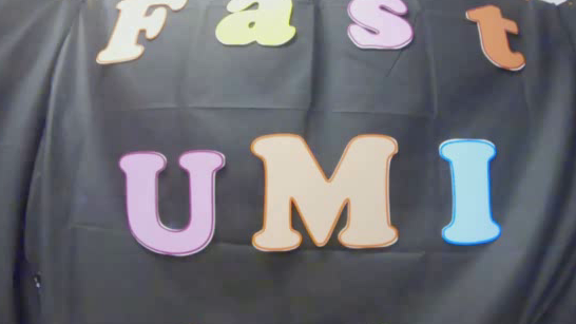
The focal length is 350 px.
the camera and the point at (192, 282) more than 100 centimetres apart? Answer yes or no.
No
Please give distance of the point at (192, 282) from the point at (358, 145). No need to be exact.
61 centimetres
Estimate the distance that separates the point at (168, 217) and the point at (343, 286). No need to be exact.
51 centimetres
